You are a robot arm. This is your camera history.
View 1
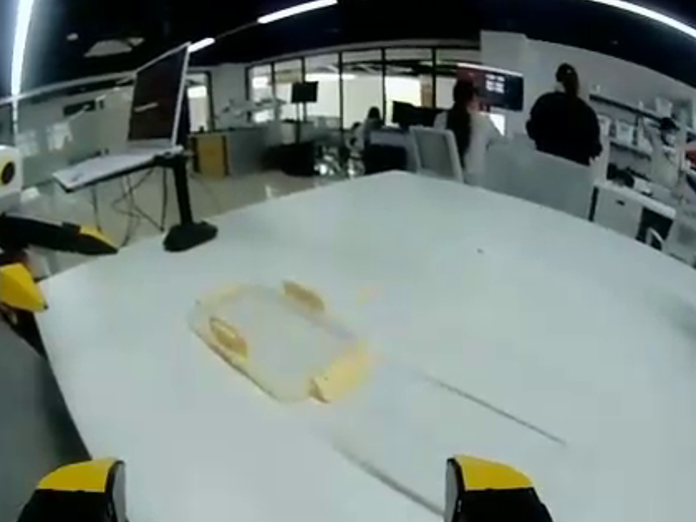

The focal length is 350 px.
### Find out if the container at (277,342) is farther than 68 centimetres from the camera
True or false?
False.

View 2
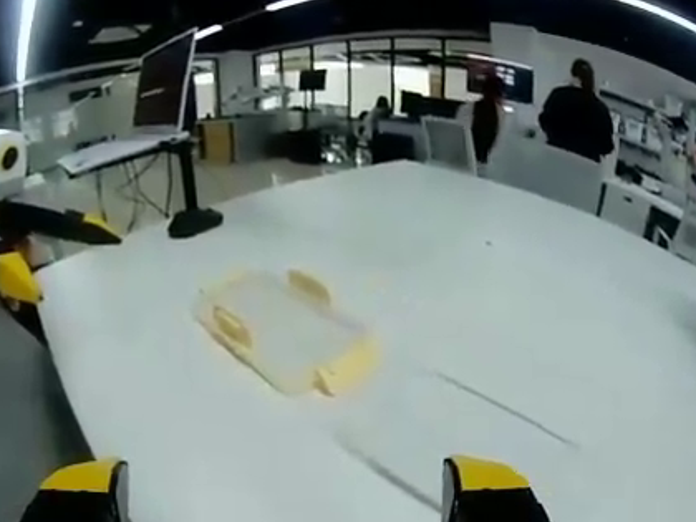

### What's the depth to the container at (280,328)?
33.1 centimetres.

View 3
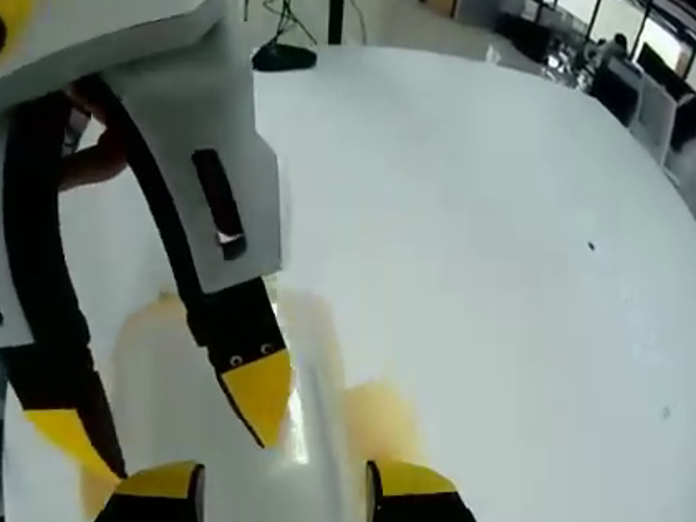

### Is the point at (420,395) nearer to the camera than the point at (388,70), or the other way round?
The point at (420,395).

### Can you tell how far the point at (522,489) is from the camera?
18.9 centimetres.

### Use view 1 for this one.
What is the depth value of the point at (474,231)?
69.5 centimetres.

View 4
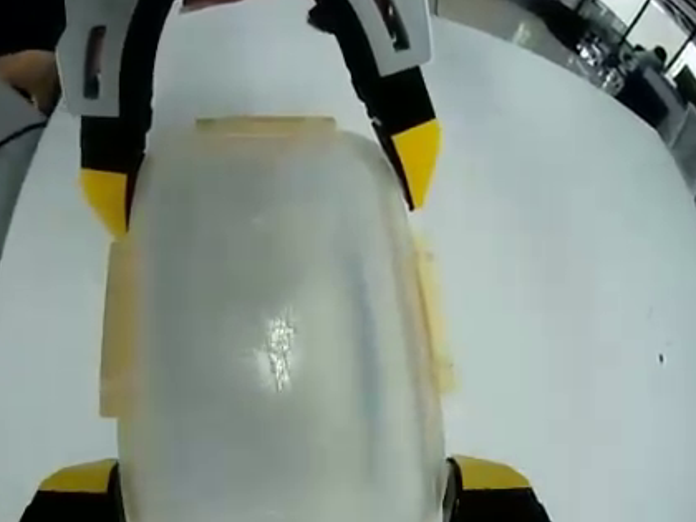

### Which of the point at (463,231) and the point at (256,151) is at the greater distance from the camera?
The point at (463,231).

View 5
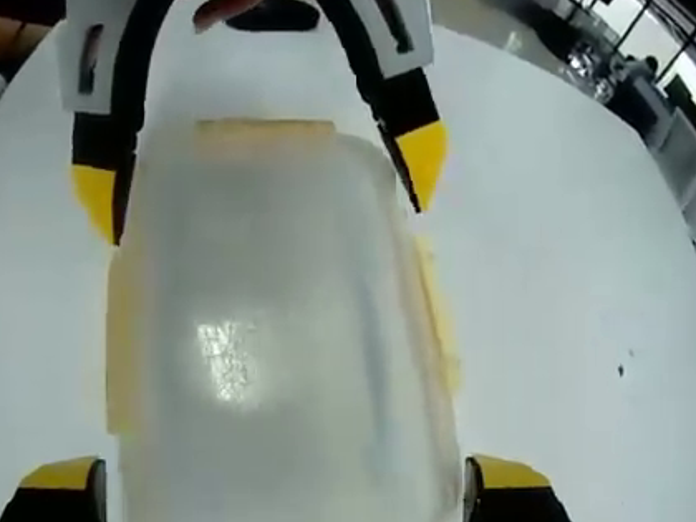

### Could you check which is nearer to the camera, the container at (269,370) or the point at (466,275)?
The container at (269,370).

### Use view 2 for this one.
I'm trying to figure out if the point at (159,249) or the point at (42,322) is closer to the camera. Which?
The point at (42,322).

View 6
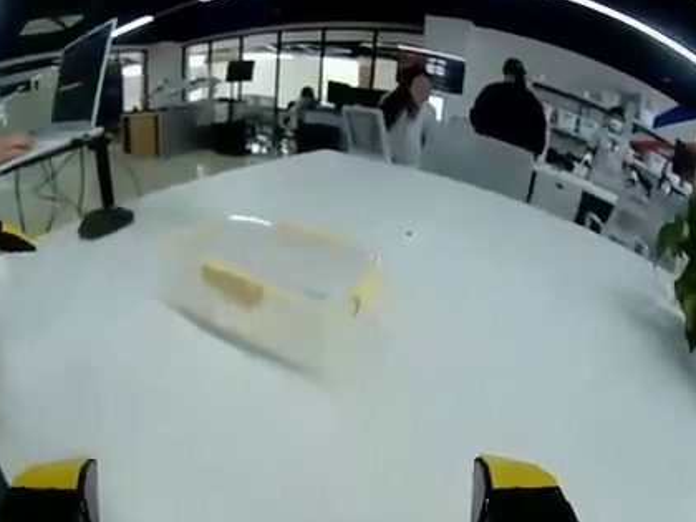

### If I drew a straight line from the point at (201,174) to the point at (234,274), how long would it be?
374.1 centimetres.

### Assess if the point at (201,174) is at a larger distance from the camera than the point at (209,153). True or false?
False.

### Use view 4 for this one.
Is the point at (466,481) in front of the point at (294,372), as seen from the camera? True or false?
True.

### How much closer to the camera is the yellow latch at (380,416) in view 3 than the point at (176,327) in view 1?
13.4 centimetres.

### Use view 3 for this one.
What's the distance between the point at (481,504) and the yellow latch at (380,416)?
9.8 centimetres.

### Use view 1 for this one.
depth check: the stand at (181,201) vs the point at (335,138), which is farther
The point at (335,138).

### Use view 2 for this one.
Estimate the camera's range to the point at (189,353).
28.8 centimetres.

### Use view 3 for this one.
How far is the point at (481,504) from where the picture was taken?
18.2 centimetres.

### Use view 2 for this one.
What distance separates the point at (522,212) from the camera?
79.3 centimetres.

